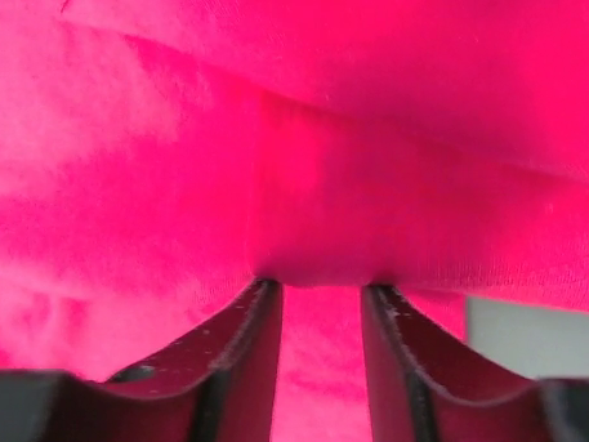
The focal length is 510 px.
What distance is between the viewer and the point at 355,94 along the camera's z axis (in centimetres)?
12.6

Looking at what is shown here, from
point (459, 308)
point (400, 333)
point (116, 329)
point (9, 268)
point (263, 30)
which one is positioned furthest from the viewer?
point (116, 329)

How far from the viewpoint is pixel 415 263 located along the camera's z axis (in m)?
0.135

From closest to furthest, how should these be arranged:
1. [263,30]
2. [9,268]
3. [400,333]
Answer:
[400,333], [263,30], [9,268]

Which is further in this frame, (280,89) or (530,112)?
(280,89)

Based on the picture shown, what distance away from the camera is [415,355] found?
0.084 metres

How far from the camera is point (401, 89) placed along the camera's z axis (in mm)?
120

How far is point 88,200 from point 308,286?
84 millimetres

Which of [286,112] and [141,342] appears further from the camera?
[141,342]

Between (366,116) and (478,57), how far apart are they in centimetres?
3.2

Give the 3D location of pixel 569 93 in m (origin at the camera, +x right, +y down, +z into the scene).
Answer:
(0.061, -0.028, 0.106)

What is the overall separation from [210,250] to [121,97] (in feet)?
0.183

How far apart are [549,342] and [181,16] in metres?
0.134

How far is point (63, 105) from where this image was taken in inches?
6.82

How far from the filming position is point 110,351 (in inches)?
8.68

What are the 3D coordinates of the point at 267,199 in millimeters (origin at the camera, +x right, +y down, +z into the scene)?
(-8, -7, 150)

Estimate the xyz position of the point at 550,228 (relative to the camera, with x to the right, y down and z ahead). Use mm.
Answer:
(64, 2, 120)

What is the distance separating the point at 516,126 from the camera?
0.370 ft

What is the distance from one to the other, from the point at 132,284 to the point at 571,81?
143mm

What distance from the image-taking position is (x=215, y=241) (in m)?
0.164

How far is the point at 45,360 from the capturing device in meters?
0.238

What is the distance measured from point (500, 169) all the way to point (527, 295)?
34mm

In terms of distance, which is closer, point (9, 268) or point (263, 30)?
point (263, 30)
